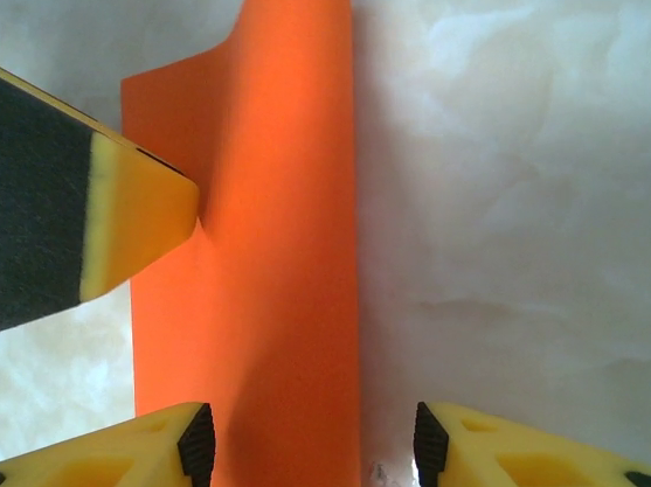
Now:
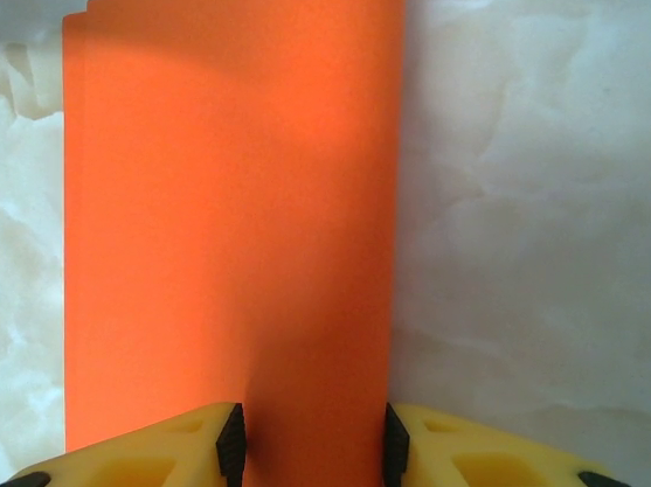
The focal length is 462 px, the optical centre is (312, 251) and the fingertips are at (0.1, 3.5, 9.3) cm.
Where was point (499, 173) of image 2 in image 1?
[552, 154]
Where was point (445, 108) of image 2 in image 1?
[496, 105]
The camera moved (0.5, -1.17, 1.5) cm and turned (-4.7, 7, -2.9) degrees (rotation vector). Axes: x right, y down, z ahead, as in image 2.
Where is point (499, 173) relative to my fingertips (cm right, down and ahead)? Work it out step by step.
In image 1: (552, 154)
Lens distortion: small
Without the rotation = (552, 154) rotated by (4.7, -7, 2.9) degrees = (493, 131)
Parallax in y = 131 − 173 = -42 px
Pixels from centre = 131 − 251 = -120 px
Depth = (focal length × move down − pixels from centre × move ahead) / parallax = (462 × (-1.17) − (-120) × 1.5) / (-42) = (-540.54 − (-180)) / (-42) = -360.54 / (-42) = 8.6 cm
Right of the camera = (x − centre x) × depth / focal length = (499 − 312) × 8.6 / 462 = 3.5 cm
Down from the camera = (y − centre y) × depth / focal length = (173 − 251) × 8.6 / 462 = -1.5 cm
Offset = (right, down, depth) − fingertips = (3.5, -1.5, 8.6) − (0.1, 3.5, 9.3) = (3.4, -5.0, -0.7) cm
Would closing now pinch that exact spot? no
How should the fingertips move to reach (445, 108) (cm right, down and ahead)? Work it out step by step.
In image 1: (496, 105)
Lens distortion: small
Without the rotation = (496, 105) rotated by (4.7, -7, 2.9) degrees = (445, 77)
Parallax in y = 77 − 108 = -31 px
Pixels from centre = 77 − 251 = -174 px
Depth = (focal length × move down − pixels from centre × move ahead) / parallax = (462 × (-1.17) − (-174) × 1.5) / (-31) = (-540.54 − (-261)) / (-31) = -279.54 / (-31) = 9.0 cm
Right of the camera = (x − centre x) × depth / focal length = (445 − 312) × 9.0 / 462 = 2.6 cm
Down from the camera = (y − centre y) × depth / focal length = (108 − 251) × 9.0 / 462 = -2.8 cm
Offset = (right, down, depth) − fingertips = (2.6, -2.8, 9.0) − (0.1, 3.5, 9.3) = (2.5, -6.3, -0.3) cm
Would closing now pinch that exact spot? no
